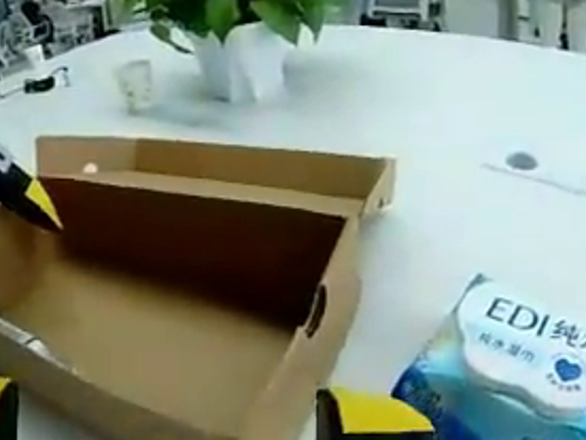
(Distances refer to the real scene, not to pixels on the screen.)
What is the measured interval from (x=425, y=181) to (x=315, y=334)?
292mm

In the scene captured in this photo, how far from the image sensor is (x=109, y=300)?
0.347 m

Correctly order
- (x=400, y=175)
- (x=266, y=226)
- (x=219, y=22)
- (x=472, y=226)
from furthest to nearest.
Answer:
(x=219, y=22), (x=400, y=175), (x=472, y=226), (x=266, y=226)

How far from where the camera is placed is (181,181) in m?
0.465

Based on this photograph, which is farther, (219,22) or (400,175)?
(219,22)

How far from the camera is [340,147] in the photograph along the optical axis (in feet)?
1.794

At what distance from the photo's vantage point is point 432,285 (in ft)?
1.110

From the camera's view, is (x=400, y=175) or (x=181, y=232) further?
(x=400, y=175)

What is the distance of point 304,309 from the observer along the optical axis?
319 mm

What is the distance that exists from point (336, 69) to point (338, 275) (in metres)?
0.655

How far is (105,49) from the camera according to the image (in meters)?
1.381

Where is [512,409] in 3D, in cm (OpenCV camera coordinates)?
(11.1, 8.9, 18.4)

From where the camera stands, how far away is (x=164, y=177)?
0.475 meters

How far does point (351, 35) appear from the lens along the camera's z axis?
106.1 centimetres

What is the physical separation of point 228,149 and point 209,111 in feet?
0.909

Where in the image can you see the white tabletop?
(567, 166)

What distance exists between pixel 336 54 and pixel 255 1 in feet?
1.180

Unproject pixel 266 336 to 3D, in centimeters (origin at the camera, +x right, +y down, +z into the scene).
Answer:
(-1.6, 8.2, 31.0)
